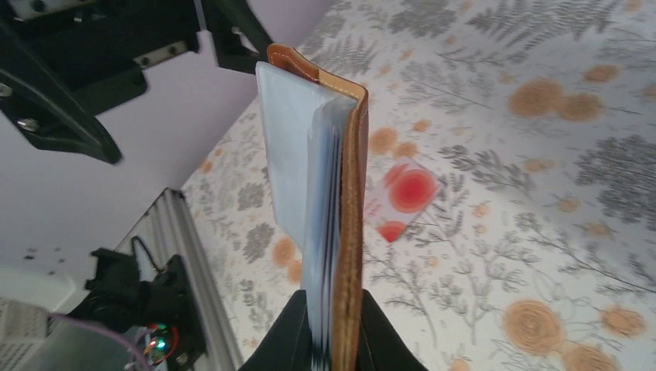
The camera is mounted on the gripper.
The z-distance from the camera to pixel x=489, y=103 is 14.3 in.
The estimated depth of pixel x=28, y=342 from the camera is 28.8 in.
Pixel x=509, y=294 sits 10.8 in from the camera.
